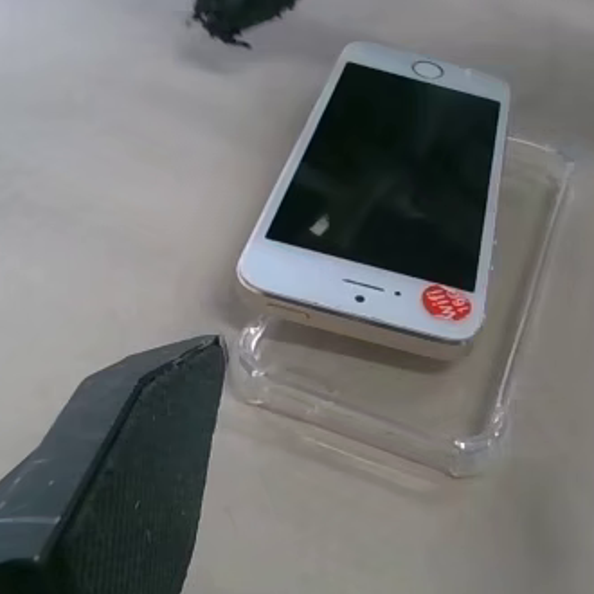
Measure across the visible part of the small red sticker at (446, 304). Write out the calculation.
Physical span ≈ 1.2 cm
Endpoints: (421, 292), (468, 316)
Span in the image = √((468 - 421)² + (316 - 292)²) = 53 px
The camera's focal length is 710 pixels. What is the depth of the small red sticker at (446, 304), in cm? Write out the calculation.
Distance = focal length × physical span / span in the image = 710 × 1.2 / 53 = 16.1 cm
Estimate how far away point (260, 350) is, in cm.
15.7
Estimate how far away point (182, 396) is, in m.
0.083
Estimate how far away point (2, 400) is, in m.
0.137
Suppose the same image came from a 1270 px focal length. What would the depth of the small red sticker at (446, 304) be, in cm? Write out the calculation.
Distance = focal length × physical span / span in the image = 1270 × 1.2 / 53 = 28.8 cm
